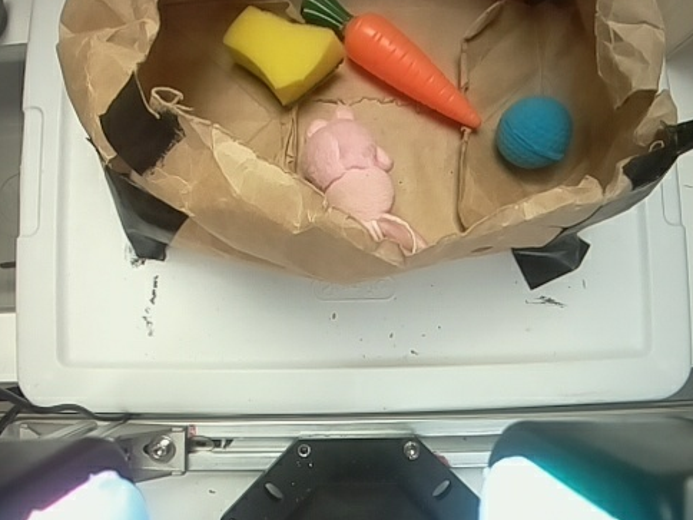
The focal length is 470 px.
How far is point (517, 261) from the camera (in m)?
0.281
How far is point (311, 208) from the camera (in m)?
0.152
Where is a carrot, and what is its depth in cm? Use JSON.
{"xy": [405, 65], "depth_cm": 26.7}
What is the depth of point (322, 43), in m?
0.254
